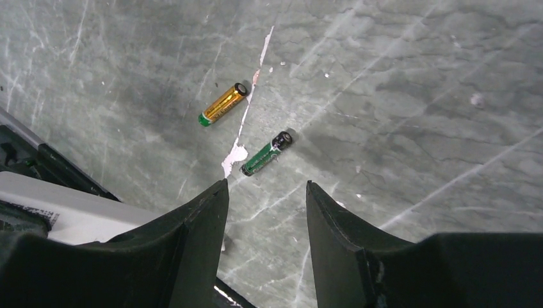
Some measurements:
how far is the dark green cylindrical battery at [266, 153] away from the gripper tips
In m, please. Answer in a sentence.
The separation between the fingertips and the dark green cylindrical battery at [266, 153] measures 0.038 meters.
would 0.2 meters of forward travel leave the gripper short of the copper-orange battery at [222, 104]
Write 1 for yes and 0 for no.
0
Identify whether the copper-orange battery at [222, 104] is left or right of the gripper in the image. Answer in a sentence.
With the gripper as reference, the copper-orange battery at [222, 104] sits to the left.
